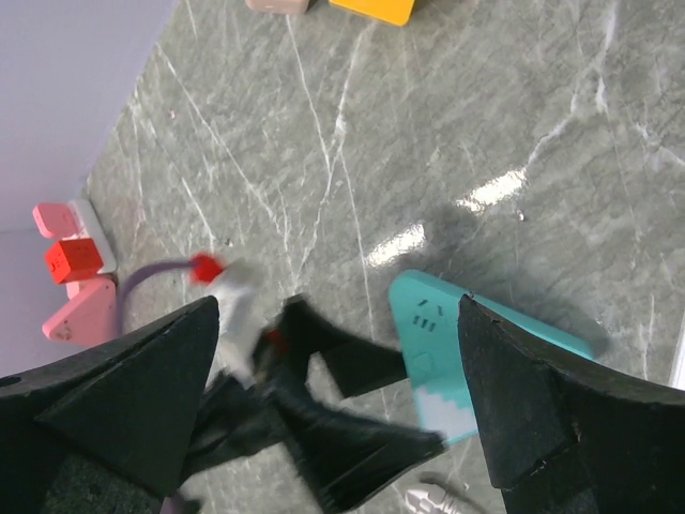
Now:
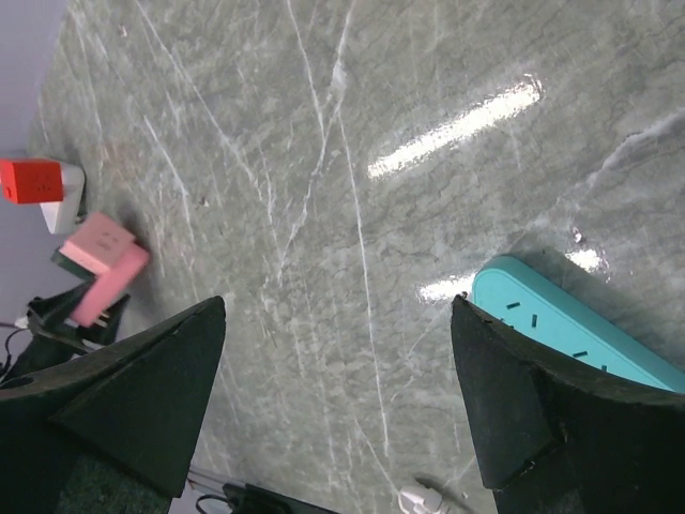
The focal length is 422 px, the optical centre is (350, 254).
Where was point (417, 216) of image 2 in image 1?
[404, 223]
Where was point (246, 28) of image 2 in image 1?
[271, 100]
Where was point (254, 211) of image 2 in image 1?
[272, 243]
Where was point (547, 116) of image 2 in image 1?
[487, 132]
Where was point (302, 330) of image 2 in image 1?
hidden
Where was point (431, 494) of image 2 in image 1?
[435, 488]
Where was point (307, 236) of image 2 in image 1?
[317, 256]
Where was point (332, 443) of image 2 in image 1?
hidden
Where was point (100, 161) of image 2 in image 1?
[137, 223]
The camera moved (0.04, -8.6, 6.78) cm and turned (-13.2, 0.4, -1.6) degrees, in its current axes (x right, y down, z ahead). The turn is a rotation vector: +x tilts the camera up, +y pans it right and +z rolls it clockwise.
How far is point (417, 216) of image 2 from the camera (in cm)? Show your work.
In image 1: (404, 223)
Lens distortion: small
With the camera's turn undone = (404, 223) rotated by (13.2, -0.4, 1.6) degrees = (406, 123)
Shift in y = 123 - 216 = -93 px
Pixels from centre = 123 - 254 = -131 px
Depth = (focal length × move down - pixels from centre × move ahead) / shift = (422 × (-8.6) - (-131) × 6.78) / (-93) = (-3629.2 - (-888.18)) / (-93) = -2741.02 / (-93) = 29.5 cm
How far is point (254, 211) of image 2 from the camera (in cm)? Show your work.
In image 1: (272, 243)
Lens distortion: small
With the camera's turn undone = (272, 243) rotated by (13.2, -0.4, 1.6) degrees = (268, 141)
Shift in y = 141 - 211 = -70 px
Pixels from centre = 141 - 254 = -113 px
Depth = (focal length × move down - pixels from centre × move ahead) / shift = (422 × (-8.6) - (-113) × 6.78) / (-70) = (-3629.2 - (-766.14)) / (-70) = -2863.06 / (-70) = 40.9 cm
